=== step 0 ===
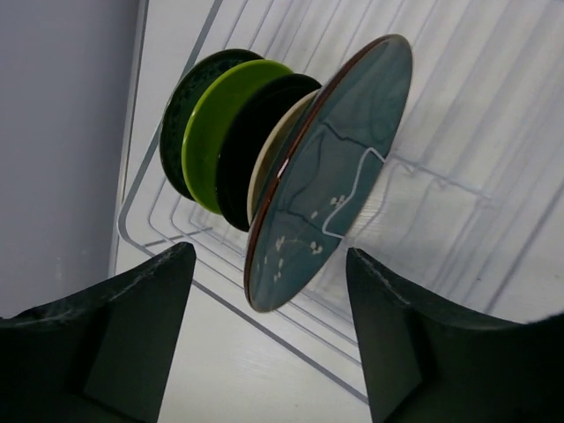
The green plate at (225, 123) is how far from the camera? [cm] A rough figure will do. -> approximately 28 cm
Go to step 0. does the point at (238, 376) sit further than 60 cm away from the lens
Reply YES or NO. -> NO
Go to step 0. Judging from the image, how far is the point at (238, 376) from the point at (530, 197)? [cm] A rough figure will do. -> approximately 36 cm
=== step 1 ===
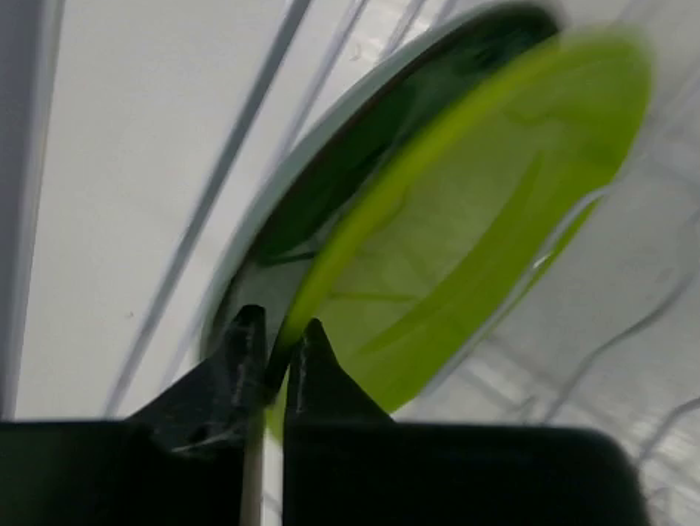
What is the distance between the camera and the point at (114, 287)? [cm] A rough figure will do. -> approximately 32 cm
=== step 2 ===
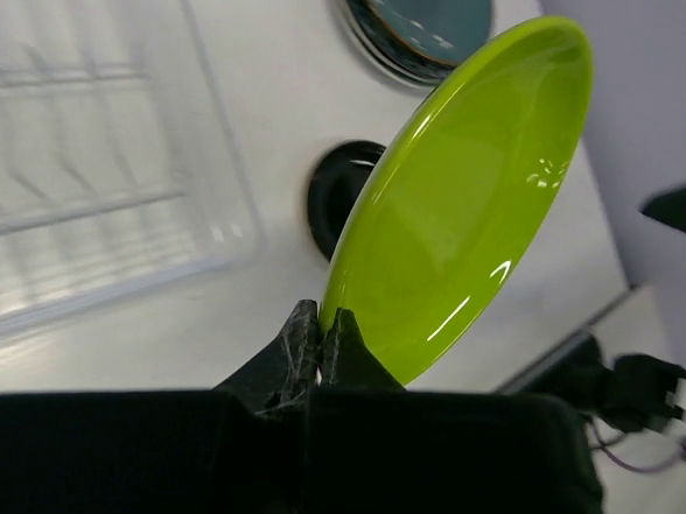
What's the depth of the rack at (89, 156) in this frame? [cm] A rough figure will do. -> approximately 37 cm
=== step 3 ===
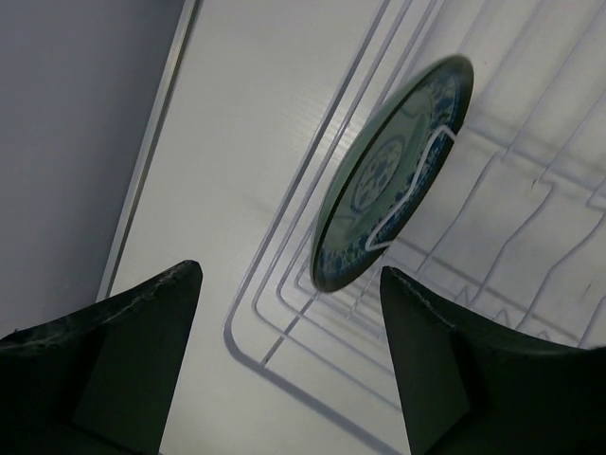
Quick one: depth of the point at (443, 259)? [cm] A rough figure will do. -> approximately 29 cm
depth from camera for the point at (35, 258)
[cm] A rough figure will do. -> approximately 35 cm
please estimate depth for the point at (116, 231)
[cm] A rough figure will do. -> approximately 38 cm
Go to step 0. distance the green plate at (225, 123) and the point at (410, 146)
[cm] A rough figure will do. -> approximately 19 cm
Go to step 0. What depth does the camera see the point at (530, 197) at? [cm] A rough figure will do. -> approximately 32 cm
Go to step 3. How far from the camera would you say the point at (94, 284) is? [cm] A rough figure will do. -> approximately 41 cm
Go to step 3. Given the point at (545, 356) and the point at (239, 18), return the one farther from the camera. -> the point at (239, 18)
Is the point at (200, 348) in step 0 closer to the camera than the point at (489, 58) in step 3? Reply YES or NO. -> NO
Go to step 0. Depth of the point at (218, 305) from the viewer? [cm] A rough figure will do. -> approximately 42 cm
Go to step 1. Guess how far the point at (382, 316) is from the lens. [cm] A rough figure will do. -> approximately 20 cm
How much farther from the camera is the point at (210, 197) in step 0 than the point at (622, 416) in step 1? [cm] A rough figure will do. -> 5 cm
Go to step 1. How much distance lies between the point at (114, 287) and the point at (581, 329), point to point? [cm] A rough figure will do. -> approximately 24 cm
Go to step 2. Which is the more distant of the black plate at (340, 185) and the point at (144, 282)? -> the black plate at (340, 185)
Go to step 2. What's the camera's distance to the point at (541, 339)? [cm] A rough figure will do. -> approximately 63 cm
